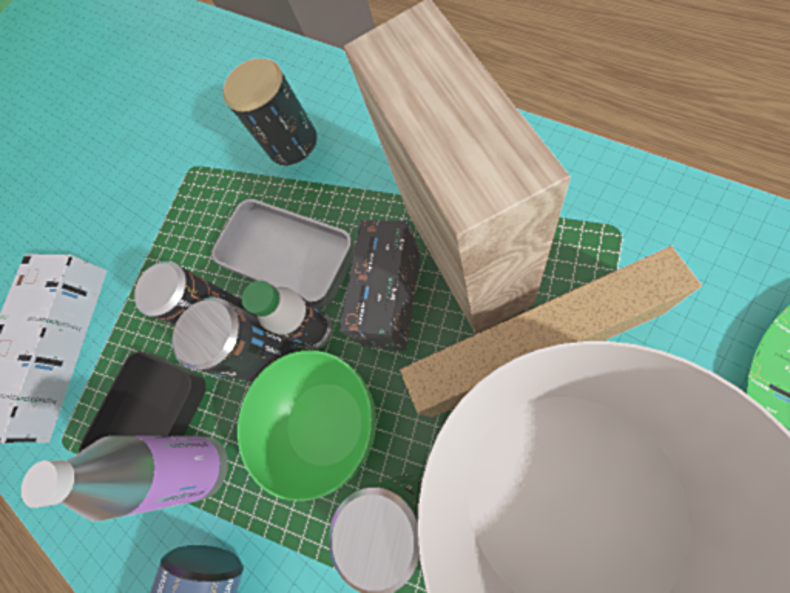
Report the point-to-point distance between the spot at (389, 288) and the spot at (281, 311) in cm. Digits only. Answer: 10.1
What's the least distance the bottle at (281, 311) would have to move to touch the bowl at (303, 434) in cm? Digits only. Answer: 1.7
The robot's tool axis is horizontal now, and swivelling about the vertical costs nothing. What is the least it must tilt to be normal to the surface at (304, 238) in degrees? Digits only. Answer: 90
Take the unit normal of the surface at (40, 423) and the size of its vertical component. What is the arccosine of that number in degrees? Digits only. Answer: 90
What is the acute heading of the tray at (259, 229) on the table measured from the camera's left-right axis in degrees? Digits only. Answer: 25
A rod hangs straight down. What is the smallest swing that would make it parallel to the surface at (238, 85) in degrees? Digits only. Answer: 90
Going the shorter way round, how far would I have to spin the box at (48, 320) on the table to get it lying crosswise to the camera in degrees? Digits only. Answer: 83
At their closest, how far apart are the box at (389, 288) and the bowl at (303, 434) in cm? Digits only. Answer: 2.3
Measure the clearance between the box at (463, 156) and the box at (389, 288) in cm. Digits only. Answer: 1.0
